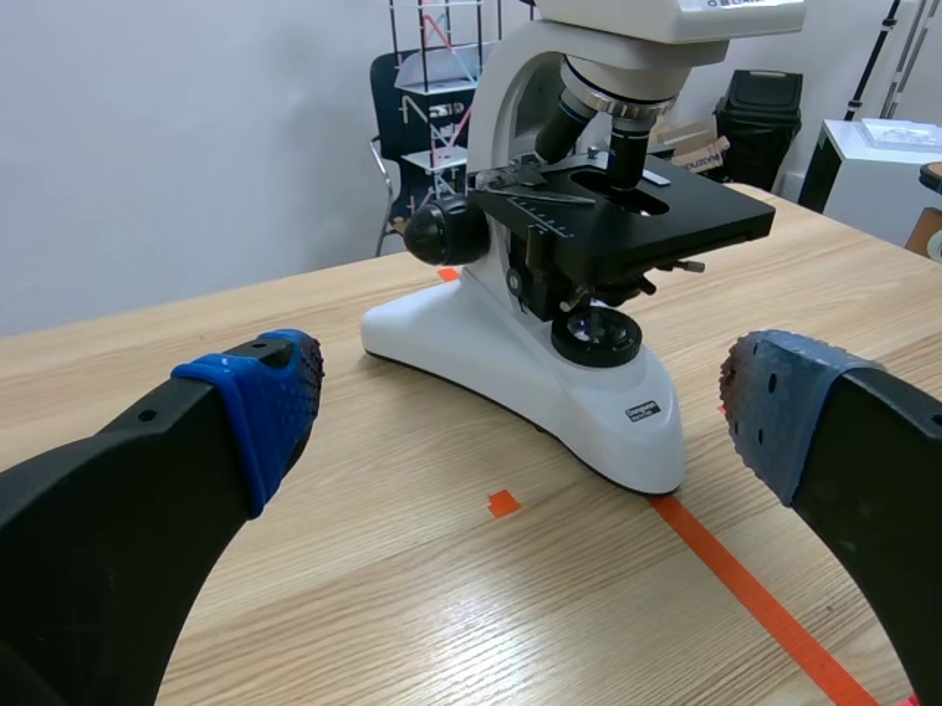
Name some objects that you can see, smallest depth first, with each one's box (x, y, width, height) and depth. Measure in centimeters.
1. white microscope: [362, 0, 443, 494]; 32.6 cm
2. black chair: [369, 50, 105, 206]; 135.5 cm
3. black trash bin: [715, 71, 89, 119]; 216.3 cm
4. cardboard box: [651, 116, 79, 56]; 219.6 cm

